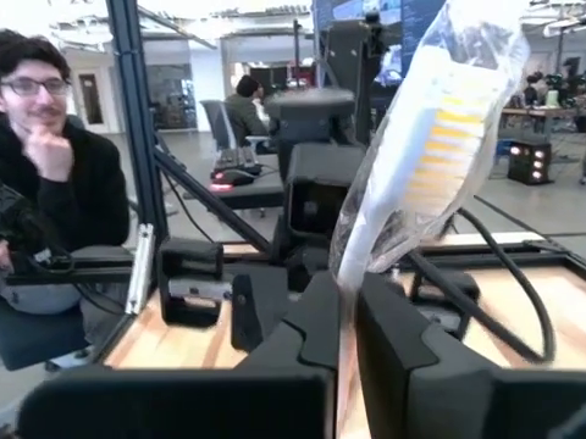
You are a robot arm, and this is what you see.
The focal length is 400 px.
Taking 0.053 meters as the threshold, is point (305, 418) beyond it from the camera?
no

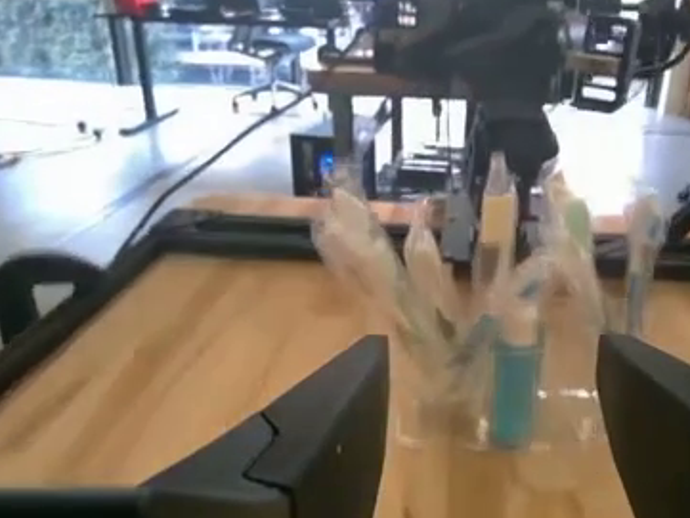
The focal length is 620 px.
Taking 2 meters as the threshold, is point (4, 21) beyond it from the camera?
yes

